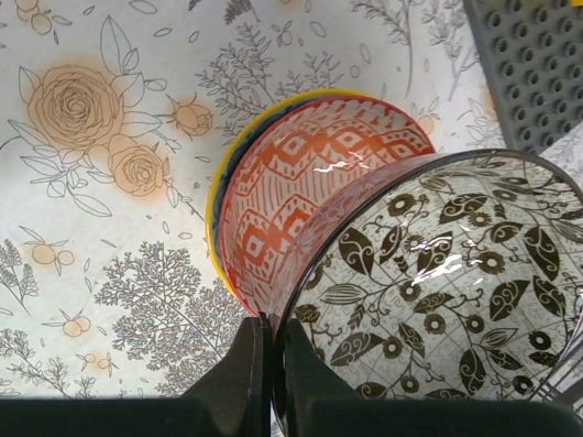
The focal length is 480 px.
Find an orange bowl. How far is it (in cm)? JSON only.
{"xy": [344, 135], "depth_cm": 18.7}
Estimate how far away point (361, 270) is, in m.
0.179
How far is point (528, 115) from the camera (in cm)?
31.5
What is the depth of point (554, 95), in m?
0.316
